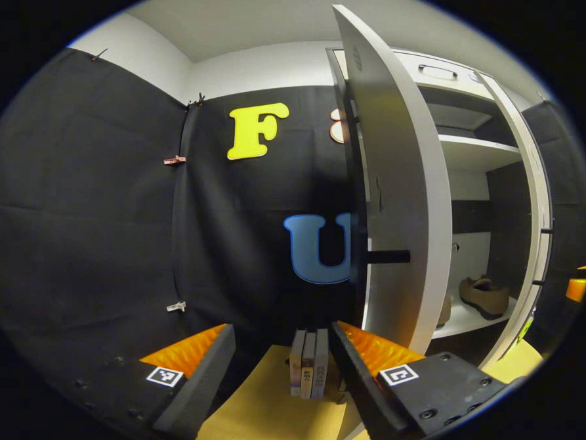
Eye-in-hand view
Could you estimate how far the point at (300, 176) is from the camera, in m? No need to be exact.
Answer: 0.92
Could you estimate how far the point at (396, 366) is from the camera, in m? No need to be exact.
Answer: 0.07
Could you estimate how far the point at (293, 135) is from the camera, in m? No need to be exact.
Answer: 0.93
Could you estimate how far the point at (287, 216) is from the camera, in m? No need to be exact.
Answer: 0.92
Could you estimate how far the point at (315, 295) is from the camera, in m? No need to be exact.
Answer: 0.90
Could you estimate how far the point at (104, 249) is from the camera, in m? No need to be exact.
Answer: 0.46
